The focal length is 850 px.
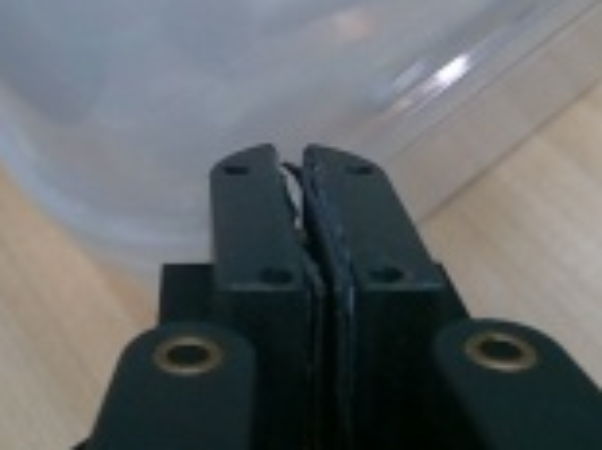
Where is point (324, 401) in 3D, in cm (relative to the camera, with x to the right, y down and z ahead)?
(0.2, 1.7, 8.5)

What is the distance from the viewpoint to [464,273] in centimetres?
24.8

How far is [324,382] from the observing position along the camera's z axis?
8.4cm

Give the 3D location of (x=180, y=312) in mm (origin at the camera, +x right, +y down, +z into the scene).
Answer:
(-13, 9, 87)

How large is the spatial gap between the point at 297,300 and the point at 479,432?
22 mm

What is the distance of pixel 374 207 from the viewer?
9.5 centimetres

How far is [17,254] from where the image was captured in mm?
248

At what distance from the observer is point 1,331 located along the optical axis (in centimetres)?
24.1

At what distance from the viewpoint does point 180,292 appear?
0.293 feet

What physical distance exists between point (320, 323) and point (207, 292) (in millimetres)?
13

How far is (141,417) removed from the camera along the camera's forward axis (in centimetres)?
6.3

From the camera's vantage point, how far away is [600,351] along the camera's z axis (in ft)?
0.791

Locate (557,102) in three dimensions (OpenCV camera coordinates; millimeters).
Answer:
(77, -37, 261)

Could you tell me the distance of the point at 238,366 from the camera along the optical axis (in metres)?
0.069
